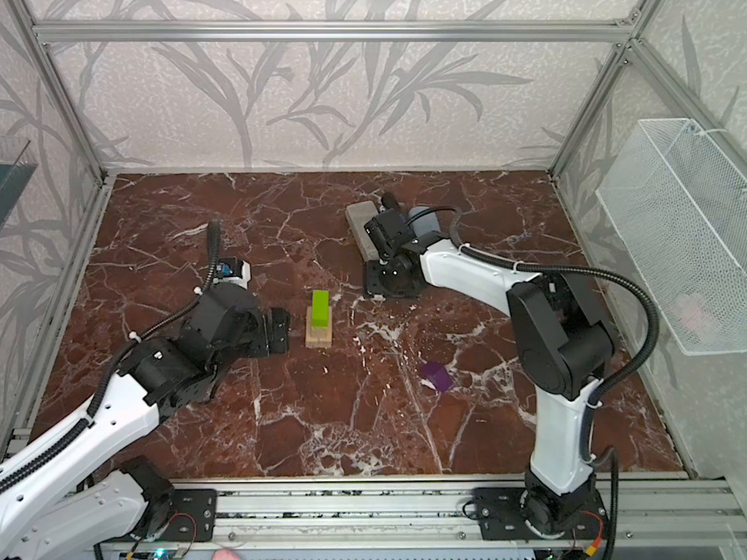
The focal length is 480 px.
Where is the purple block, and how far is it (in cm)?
(435, 371), 88.9 cm
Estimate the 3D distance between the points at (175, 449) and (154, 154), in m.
0.721
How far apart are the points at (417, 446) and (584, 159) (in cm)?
81.0
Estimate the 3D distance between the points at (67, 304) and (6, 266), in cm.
15.5
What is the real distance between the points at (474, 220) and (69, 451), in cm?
96.0
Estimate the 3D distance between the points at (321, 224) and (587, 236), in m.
0.649
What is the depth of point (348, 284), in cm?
102.8
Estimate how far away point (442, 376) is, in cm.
88.7
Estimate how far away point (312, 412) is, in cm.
86.0
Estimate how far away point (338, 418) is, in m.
0.851
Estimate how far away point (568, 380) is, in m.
0.519
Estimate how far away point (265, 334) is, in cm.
68.6
